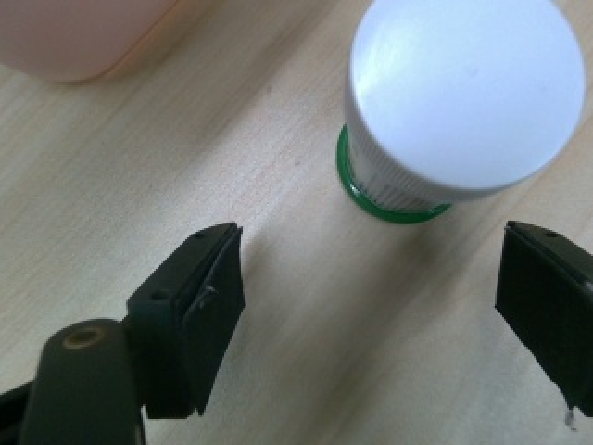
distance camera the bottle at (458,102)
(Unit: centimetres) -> Roughly 6.3 centimetres
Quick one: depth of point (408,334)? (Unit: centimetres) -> Roughly 11.4 centimetres
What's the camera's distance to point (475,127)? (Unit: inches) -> Roughly 2.5 inches
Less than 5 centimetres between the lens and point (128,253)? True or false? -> False
